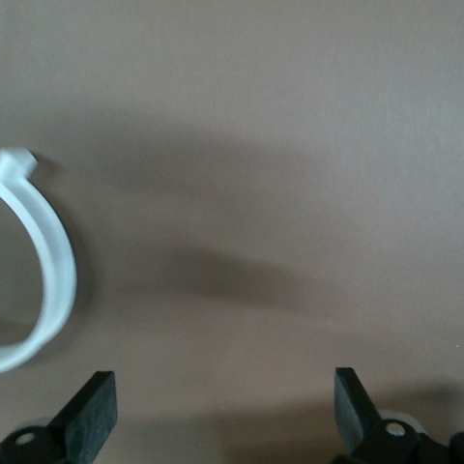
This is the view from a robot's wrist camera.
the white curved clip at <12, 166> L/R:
left
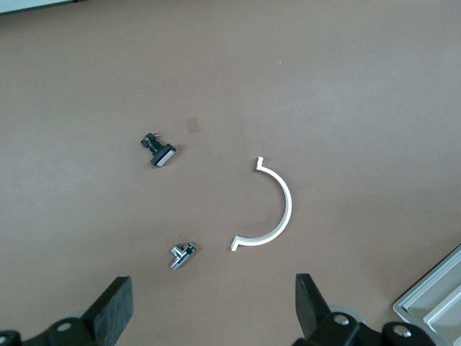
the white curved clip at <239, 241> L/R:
right
